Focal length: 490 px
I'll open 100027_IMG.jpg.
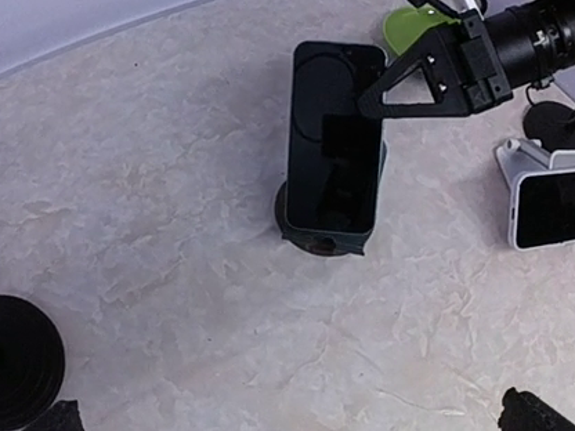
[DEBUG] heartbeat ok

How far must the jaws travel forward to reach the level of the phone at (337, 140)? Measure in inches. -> The forward offset of the phone at (337, 140) from the gripper's fingertips along the tool axis is 11.4 in.
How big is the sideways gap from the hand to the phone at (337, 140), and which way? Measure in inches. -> Measured sideways from the fingers, the position of the phone at (337, 140) is 1.5 in right.
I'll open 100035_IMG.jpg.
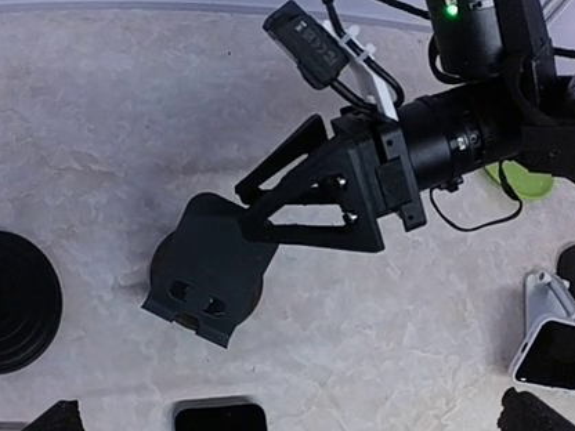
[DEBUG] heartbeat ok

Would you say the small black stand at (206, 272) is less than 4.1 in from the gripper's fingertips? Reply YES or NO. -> NO
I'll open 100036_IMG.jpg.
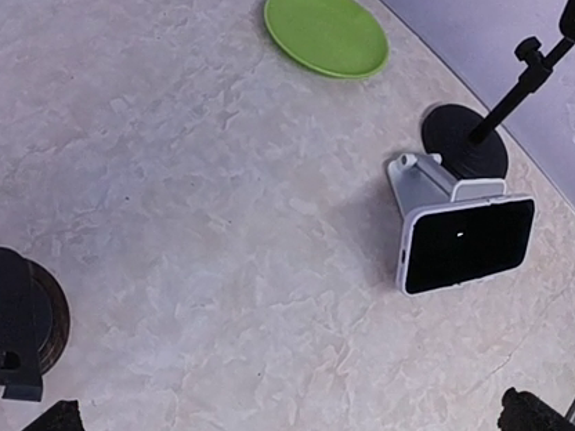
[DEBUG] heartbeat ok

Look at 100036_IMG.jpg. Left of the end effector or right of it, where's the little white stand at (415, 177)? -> For alignment with the little white stand at (415, 177), the direction of travel is right.
